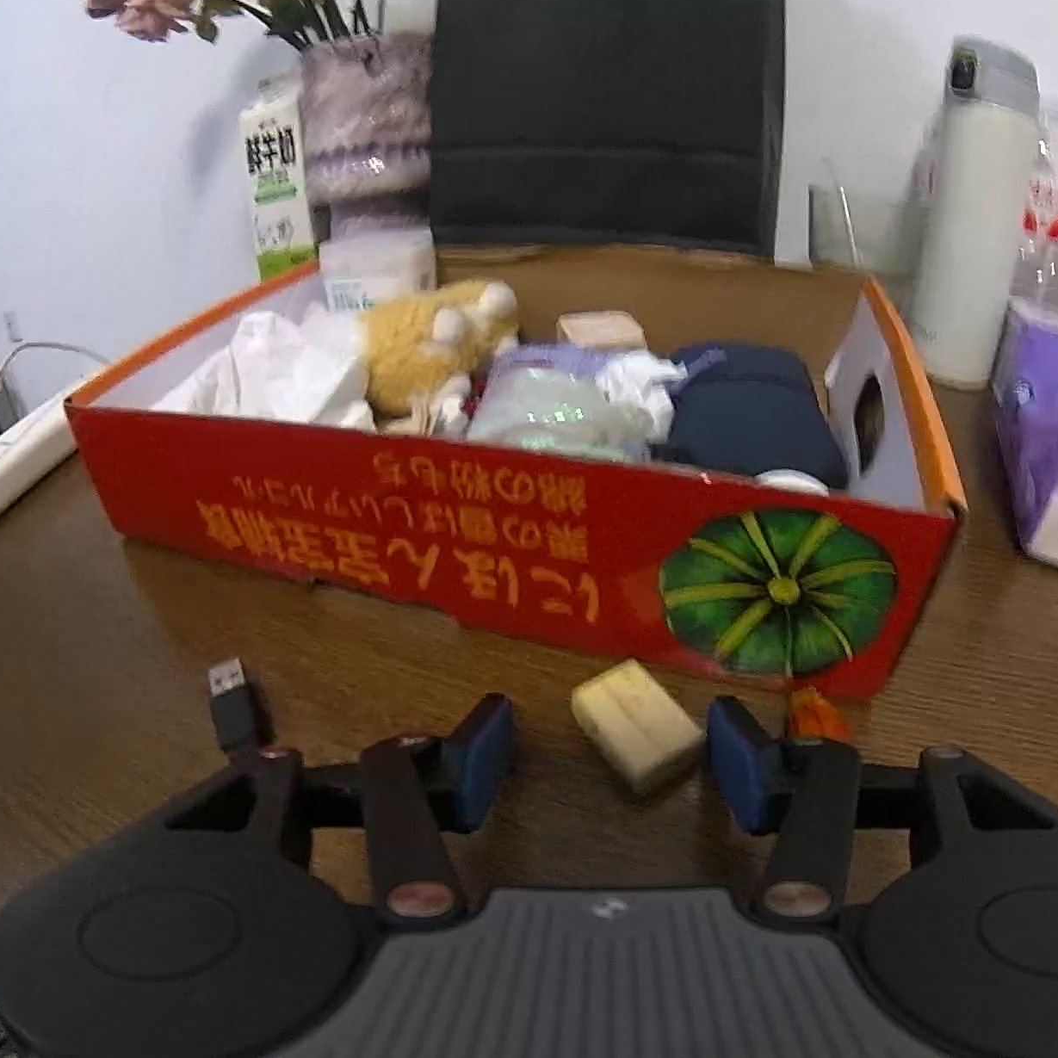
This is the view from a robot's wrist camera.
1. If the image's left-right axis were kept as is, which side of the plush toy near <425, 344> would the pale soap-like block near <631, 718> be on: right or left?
right
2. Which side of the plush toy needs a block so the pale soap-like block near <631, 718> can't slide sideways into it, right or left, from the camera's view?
right
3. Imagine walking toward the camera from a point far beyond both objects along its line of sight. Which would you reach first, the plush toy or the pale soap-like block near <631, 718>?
the plush toy
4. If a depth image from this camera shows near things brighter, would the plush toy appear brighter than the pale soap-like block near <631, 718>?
no
